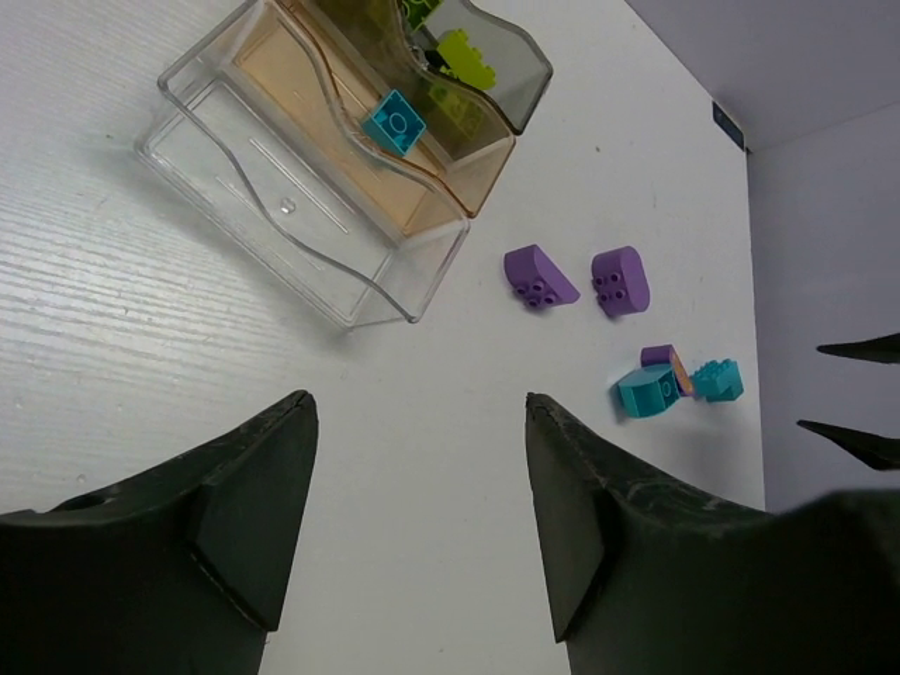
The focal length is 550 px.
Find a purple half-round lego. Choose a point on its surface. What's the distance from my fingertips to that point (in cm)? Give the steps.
Where the fingertips would meet: at (419, 405), depth ≈ 14.9 cm
Purple half-round lego: at (620, 280), depth ≈ 50.2 cm
Ahead = object depth - fingertip depth = 50.2 - 14.9 = 35.3 cm
Right of the fingertips ≈ 17.0 cm
Down from the fingertips ≈ -7.3 cm
Total distance = sqrt(ahead^2 + right^2 + down^2) = sqrt(35.3^2 + 17.0^2 + (-7.3)^2) = 39.9 cm
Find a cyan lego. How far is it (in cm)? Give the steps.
Pixel: (395, 125)
Edges: (377, 108), (416, 141)
Size in pixels = sqrt((416 - 377)^2 + (141 - 108)^2) = 51 px
Actual size ≈ 3.2 cm
Distance = focal length * actual size / size in pixels = 550 * 3.2 / 51 = 34.5 cm
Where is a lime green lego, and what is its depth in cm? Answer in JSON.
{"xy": [460, 56], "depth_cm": 39.0}
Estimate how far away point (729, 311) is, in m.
0.722
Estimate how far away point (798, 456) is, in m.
0.745
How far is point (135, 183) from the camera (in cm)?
27.3
